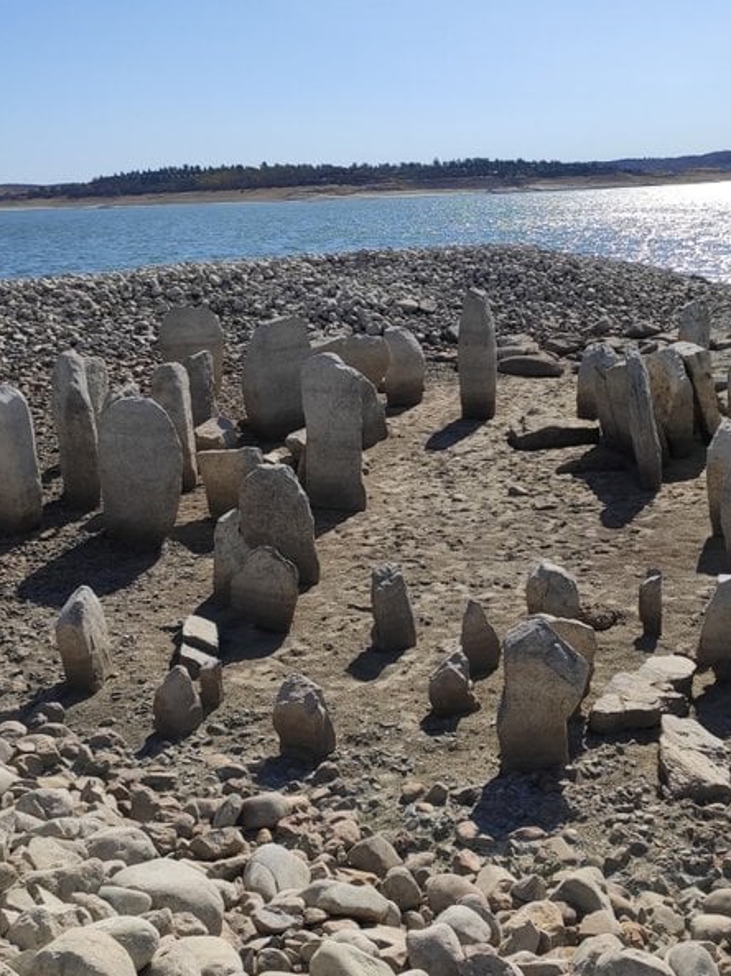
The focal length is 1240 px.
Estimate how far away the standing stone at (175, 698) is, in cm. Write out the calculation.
Edges: (177, 664), (177, 740)
Physical size ≈ 37.8 cm
Size in the image = 740 − 664 = 76 px
Depth = focal length × physical size / size in the image = 1240 × 37.8 / 76 = 616.7 cm
